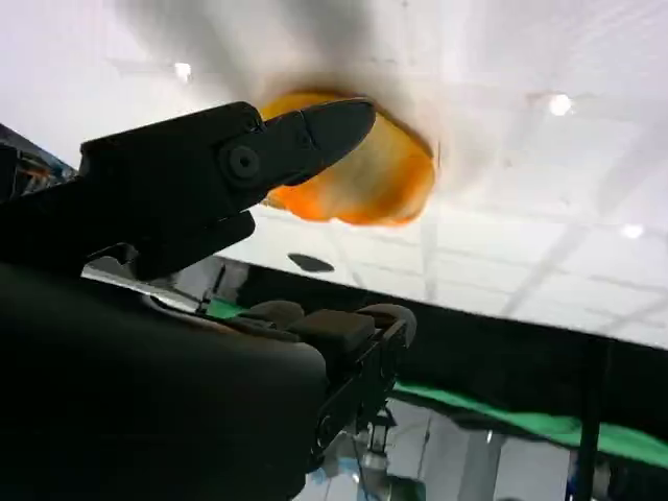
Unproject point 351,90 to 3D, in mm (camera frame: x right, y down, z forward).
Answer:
(7, -68, 169)

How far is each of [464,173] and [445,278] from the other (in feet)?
0.66

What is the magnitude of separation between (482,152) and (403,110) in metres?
0.04

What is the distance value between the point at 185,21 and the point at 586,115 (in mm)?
155

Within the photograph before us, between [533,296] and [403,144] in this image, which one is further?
[533,296]

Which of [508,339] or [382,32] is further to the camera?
[508,339]

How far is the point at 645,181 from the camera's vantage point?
17.3 cm

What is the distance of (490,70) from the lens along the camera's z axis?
139mm

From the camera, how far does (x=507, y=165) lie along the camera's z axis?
7.47 inches

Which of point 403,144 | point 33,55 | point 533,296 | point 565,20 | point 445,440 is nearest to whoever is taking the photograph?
point 565,20

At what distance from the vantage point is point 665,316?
0.32 metres

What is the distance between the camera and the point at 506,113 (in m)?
0.16

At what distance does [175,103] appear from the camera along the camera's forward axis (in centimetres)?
22.1

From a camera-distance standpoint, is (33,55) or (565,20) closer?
(565,20)

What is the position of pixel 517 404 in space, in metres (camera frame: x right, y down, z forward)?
(0.335, 0.275, 0.744)

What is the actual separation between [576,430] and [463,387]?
210 millimetres

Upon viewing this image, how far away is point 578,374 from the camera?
0.73 m

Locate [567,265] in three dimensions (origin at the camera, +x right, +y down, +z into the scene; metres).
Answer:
(0.162, 0.008, 0.282)

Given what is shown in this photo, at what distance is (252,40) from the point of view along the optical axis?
0.16 m

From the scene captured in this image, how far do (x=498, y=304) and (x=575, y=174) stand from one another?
0.27 metres

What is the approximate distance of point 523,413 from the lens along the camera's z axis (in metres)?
0.74

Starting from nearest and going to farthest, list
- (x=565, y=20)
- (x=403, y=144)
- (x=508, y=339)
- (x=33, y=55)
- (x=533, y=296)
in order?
1. (x=565, y=20)
2. (x=403, y=144)
3. (x=33, y=55)
4. (x=533, y=296)
5. (x=508, y=339)

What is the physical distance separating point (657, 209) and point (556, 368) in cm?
64.7
